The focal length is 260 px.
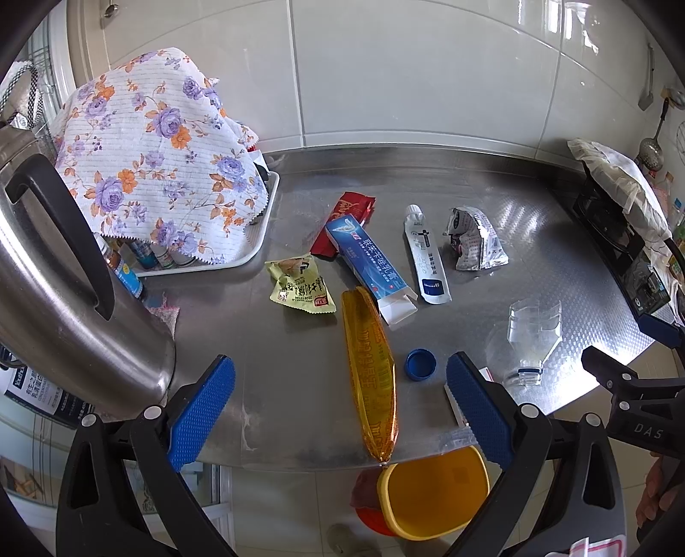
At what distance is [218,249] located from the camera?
0.324 meters

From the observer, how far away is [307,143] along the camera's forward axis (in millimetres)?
471

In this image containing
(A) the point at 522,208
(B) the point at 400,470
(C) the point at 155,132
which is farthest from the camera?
(B) the point at 400,470

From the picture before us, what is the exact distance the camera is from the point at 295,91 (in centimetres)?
38.3

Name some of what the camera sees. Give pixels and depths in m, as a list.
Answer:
- white tray (257,247): 0.346 m
- long orange wrapper (371,373): 0.231 m
- floral cloth (159,154): 0.270 m
- blue cap (421,364): 0.248 m
- counter (300,343): 0.276 m
- yellow bin (433,493): 0.485 m

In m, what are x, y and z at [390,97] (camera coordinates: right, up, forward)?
(0.093, 0.348, 0.402)

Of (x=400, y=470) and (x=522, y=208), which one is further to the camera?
(x=400, y=470)

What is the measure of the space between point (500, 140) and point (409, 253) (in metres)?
0.411

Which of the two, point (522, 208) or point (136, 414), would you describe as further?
point (522, 208)

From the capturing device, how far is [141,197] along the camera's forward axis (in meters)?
0.278

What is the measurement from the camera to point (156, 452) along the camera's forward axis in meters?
0.047

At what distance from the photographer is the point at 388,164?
1.665 ft

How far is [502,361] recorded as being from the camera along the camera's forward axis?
0.246 m

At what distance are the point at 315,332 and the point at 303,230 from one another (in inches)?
6.75

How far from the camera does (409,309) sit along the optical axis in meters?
0.293

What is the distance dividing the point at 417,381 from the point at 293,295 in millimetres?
163

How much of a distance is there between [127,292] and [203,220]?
0.448 ft

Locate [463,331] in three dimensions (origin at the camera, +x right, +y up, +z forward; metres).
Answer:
(0.139, -0.057, 0.273)
